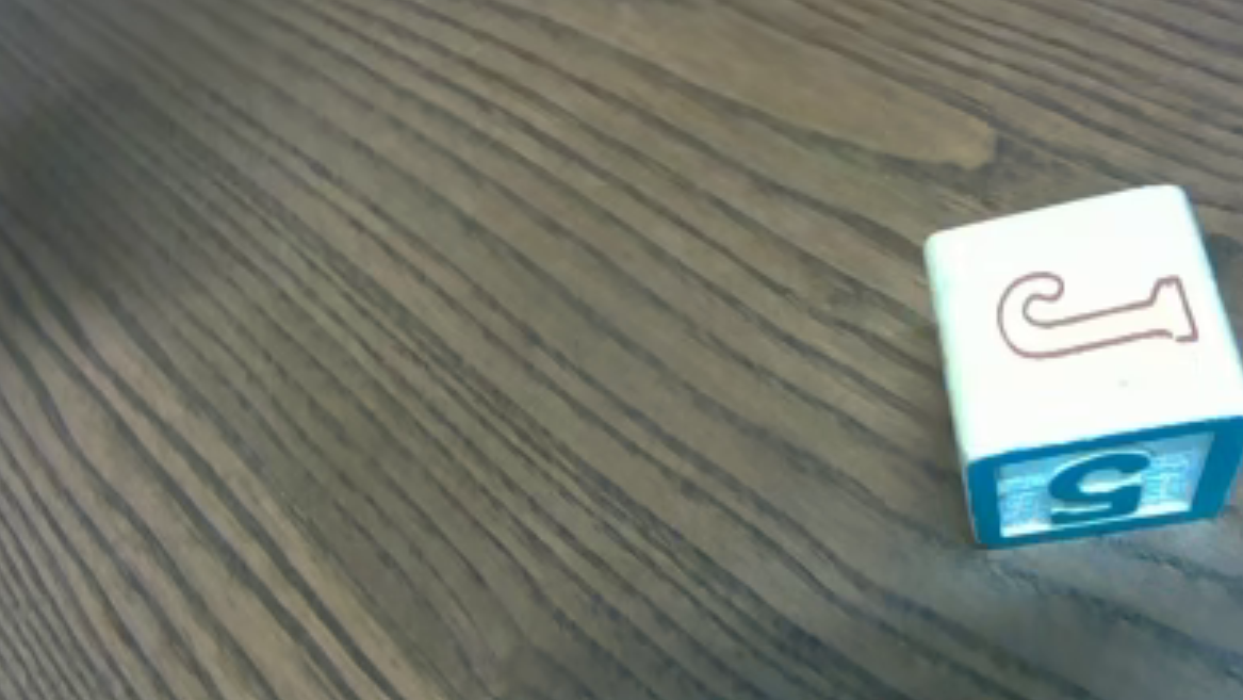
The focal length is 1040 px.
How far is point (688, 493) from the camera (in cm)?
15.8
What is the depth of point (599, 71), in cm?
20.4
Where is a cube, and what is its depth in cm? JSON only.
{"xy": [1104, 404], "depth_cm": 11.1}
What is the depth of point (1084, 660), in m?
0.130
